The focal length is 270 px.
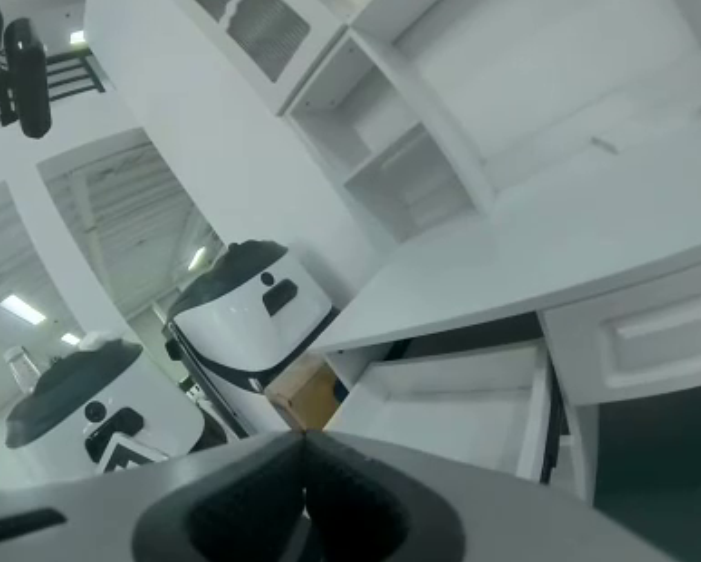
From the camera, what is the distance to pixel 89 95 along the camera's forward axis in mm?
1346

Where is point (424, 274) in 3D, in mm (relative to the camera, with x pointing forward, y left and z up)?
(492, -133, 12)

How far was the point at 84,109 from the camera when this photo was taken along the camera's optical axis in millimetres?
1180

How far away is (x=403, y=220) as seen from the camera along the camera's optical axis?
0.846 meters

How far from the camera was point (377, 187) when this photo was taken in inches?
31.99

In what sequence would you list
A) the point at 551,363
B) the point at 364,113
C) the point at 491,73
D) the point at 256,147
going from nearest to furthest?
the point at 551,363 → the point at 491,73 → the point at 364,113 → the point at 256,147

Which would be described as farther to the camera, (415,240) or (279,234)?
(279,234)

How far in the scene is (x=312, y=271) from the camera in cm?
131.1

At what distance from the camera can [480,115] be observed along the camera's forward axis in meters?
0.654

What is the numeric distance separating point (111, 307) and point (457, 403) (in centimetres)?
155.9

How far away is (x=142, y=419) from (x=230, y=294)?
0.459 m

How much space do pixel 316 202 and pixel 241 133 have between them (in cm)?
50.1

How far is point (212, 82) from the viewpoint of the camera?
1049 mm

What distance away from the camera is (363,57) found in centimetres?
61.0

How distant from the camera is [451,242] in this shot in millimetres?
564

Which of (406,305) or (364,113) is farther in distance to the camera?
(364,113)

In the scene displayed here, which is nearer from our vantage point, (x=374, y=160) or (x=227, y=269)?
(x=374, y=160)

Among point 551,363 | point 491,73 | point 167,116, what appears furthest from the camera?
point 167,116

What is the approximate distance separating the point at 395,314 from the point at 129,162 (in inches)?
108.08

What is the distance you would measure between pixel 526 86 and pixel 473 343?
0.634 m

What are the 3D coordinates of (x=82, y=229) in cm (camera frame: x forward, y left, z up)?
(187.6, 254.5, 55.7)

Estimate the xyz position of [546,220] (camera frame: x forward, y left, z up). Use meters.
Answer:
(0.371, -0.291, 0.091)

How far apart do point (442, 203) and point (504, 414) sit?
0.638 m
